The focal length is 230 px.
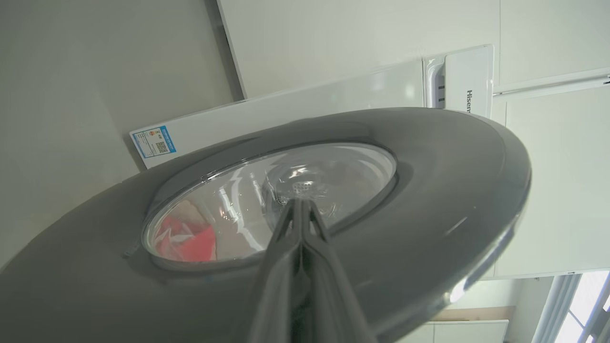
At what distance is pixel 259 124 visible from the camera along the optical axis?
0.457 m

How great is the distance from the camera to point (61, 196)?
44.0 cm

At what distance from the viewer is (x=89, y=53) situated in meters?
0.566

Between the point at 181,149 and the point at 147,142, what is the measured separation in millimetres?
76

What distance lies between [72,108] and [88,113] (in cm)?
3.6

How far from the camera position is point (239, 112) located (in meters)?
0.457

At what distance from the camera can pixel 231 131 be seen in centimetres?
46.8

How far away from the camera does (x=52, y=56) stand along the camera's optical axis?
474 mm

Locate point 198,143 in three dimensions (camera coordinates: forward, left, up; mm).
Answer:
(484, 224, 85)

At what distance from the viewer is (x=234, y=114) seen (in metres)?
0.459

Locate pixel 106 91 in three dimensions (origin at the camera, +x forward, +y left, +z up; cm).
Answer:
(59.4, 53.1, 24.9)

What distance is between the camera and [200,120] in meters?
0.468

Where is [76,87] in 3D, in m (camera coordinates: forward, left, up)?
(0.516, 0.539, 0.229)

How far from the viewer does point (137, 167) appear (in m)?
0.562
